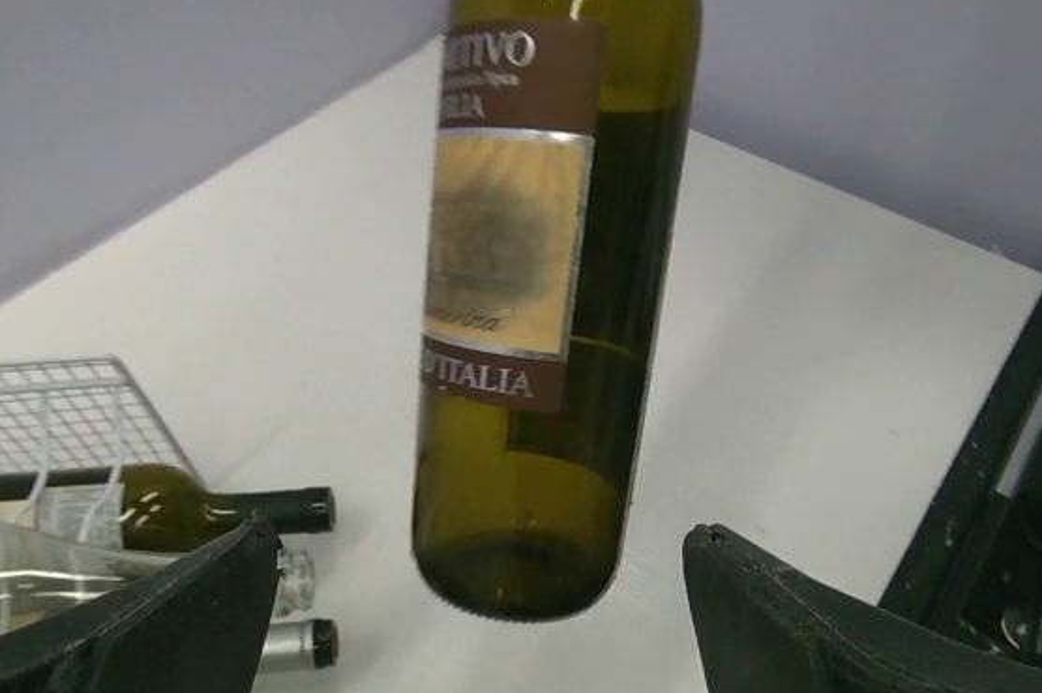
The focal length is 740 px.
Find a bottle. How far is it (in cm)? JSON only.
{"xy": [566, 94], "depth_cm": 18.8}
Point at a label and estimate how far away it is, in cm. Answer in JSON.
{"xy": [523, 75], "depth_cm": 18.8}
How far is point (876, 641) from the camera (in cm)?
8.7
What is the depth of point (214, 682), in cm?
11.9
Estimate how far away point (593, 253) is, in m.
0.201
